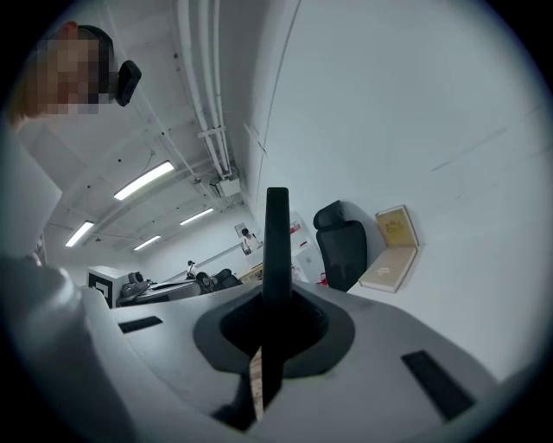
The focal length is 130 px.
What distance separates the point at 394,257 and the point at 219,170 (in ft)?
9.753

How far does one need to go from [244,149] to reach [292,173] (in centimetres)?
156.2

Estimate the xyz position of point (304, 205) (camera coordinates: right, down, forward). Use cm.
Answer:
(28.3, -13.7, 134.7)

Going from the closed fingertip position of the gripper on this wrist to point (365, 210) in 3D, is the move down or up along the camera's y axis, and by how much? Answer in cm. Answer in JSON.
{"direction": "up", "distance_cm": 10.0}

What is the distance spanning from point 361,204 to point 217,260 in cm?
608.5

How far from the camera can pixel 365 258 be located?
0.652 m

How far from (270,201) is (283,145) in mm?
1265

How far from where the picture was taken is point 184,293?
167 mm

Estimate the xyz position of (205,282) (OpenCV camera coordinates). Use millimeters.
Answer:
(-1226, 1085, 1933)

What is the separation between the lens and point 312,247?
4.915 ft

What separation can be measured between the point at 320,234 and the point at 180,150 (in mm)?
3323

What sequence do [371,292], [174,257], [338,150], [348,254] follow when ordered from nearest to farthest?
1. [371,292]
2. [338,150]
3. [348,254]
4. [174,257]

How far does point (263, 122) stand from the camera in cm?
126.9

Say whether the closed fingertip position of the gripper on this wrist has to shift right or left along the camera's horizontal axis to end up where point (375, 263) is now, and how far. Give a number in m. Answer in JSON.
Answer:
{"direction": "right", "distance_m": 0.480}

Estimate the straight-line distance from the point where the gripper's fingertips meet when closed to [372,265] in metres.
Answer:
0.654

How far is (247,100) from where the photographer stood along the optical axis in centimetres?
131.8

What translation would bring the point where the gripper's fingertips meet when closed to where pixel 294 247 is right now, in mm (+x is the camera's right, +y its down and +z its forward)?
(207, 286, 1428)

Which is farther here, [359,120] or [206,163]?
[206,163]

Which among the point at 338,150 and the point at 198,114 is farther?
the point at 198,114

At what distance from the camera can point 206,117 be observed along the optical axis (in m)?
1.334

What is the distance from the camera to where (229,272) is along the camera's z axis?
2.054 m

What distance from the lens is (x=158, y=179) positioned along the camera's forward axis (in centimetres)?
259.8

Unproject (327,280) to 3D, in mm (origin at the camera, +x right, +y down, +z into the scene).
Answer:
(444, 547, 1049)

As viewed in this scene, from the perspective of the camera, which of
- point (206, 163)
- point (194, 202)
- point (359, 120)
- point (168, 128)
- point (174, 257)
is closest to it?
point (359, 120)

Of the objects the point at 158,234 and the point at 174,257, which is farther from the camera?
the point at 174,257

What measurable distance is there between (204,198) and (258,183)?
2998 millimetres

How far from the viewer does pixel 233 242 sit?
569.5cm
